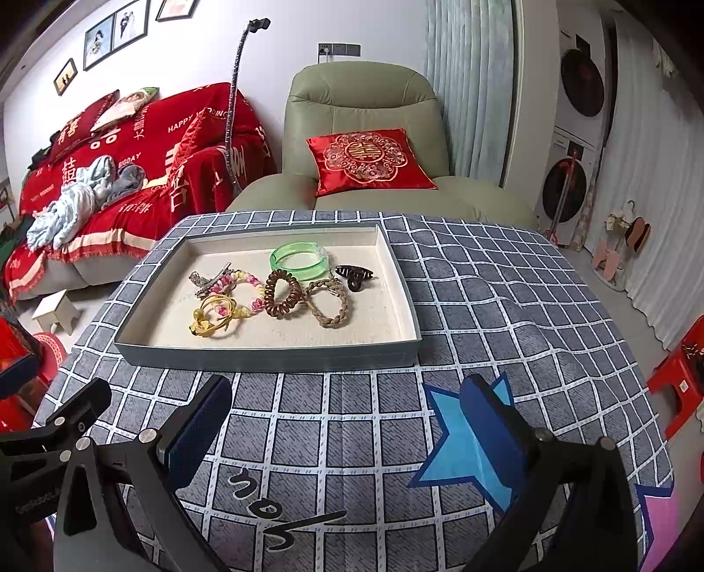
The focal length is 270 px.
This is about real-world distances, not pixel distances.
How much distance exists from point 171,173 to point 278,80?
0.92 metres

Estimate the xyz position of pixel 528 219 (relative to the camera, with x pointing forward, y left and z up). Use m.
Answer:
(0.683, -0.580, 0.257)

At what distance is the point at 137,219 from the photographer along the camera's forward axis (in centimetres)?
81.5

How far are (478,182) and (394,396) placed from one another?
3.242 ft

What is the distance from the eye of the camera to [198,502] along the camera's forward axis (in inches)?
5.12

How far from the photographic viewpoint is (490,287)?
0.988 feet

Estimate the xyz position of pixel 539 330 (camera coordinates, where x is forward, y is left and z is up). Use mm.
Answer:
(242, -216, -33)

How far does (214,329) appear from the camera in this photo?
24.0cm

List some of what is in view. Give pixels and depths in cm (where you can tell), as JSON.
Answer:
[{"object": "silver hair clip", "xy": [205, 289], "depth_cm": 29.0}, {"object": "blue star sticker", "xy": [466, 445], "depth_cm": 17.0}, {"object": "grey tray", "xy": [263, 359], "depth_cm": 20.5}, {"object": "brown coil hair tie", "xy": [281, 293]}, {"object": "gold bangle", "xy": [213, 315]}, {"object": "green armchair", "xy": [364, 131], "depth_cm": 96.5}]

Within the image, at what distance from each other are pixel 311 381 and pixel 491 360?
0.17m

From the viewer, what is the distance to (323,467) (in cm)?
16.1

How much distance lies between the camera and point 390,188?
83.1 centimetres

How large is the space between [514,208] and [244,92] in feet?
5.22

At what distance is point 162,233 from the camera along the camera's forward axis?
0.84 metres

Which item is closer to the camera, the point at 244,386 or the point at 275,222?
the point at 244,386

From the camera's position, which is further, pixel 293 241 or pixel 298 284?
pixel 293 241

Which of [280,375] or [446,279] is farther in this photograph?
[446,279]

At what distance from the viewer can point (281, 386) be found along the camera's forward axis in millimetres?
212
